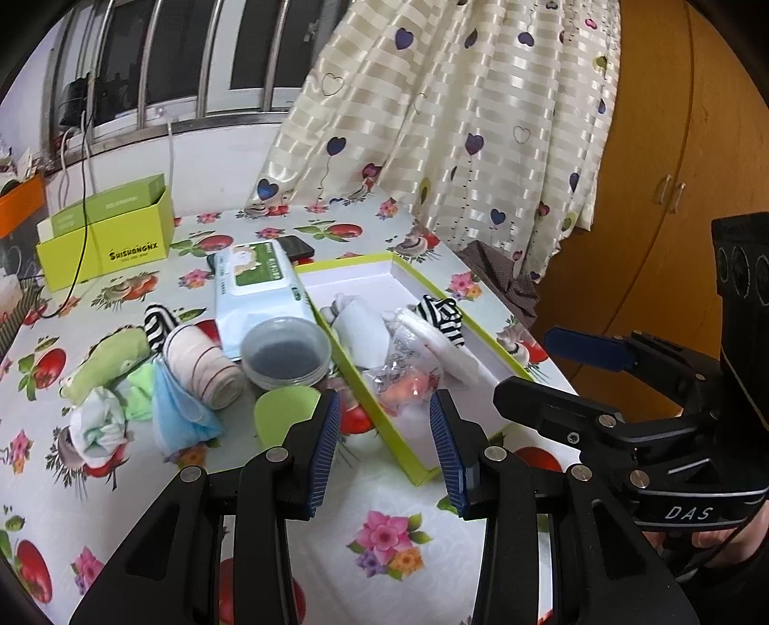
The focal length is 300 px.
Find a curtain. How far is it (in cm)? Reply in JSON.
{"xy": [433, 120], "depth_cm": 57.4}
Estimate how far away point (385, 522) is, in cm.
17.7
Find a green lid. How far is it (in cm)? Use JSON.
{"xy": [283, 414], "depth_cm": 16.8}
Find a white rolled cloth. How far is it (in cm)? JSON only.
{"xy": [360, 328], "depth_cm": 26.8}
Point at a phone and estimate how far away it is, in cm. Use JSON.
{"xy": [294, 246], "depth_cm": 44.8}
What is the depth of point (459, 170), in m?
0.710
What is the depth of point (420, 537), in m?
0.170
